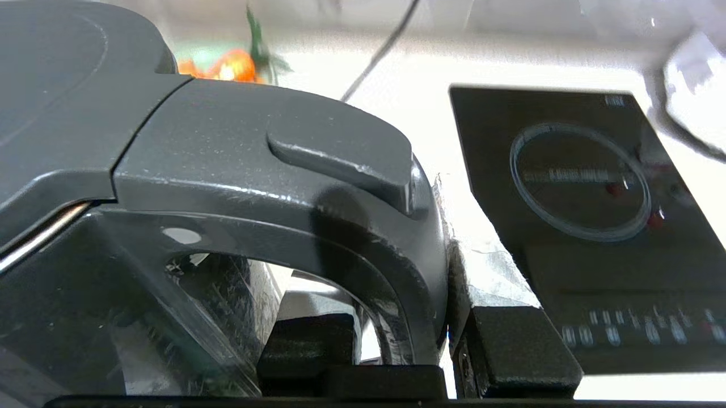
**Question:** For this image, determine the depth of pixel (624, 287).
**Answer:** 16.9 inches.

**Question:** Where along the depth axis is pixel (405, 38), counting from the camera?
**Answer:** 22.9 inches.

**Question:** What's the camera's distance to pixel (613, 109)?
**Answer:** 23.5 inches.

